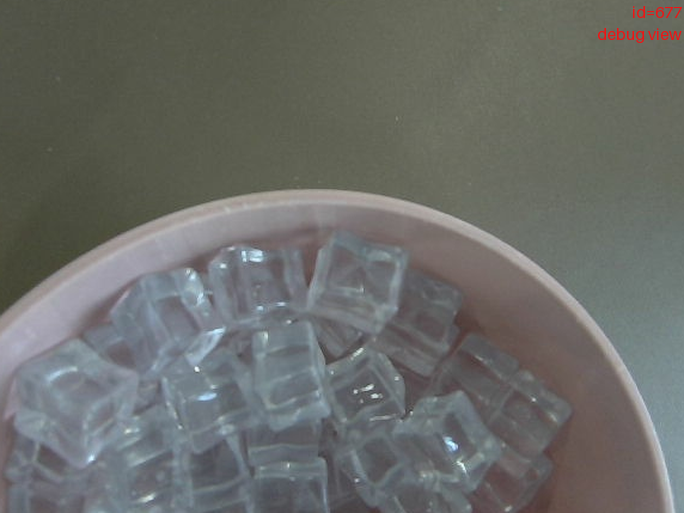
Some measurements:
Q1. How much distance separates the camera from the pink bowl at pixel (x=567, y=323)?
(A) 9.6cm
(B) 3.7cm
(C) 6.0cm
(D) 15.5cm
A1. D

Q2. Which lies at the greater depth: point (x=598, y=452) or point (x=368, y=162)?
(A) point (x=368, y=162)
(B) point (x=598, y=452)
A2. A

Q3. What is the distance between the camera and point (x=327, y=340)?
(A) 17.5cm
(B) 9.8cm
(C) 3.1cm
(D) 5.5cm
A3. A

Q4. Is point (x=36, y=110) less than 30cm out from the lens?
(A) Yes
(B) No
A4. A

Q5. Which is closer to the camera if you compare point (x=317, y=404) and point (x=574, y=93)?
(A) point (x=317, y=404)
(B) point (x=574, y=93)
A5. A

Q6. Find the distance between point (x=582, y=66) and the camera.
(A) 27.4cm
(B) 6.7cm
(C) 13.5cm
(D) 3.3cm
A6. A

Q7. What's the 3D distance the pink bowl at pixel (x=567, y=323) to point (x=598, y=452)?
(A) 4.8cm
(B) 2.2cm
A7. A

